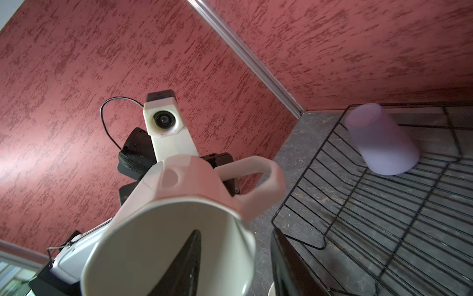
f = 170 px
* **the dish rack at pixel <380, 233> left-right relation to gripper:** Right
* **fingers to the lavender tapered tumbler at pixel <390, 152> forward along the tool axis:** 19.9 cm
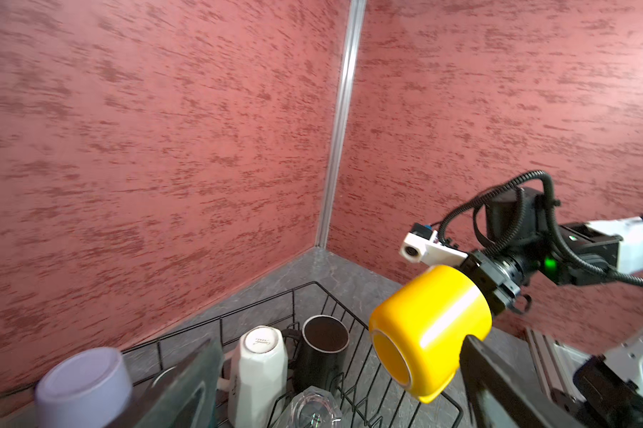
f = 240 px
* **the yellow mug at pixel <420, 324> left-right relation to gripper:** Right
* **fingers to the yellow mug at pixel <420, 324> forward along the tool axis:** 8.0 cm
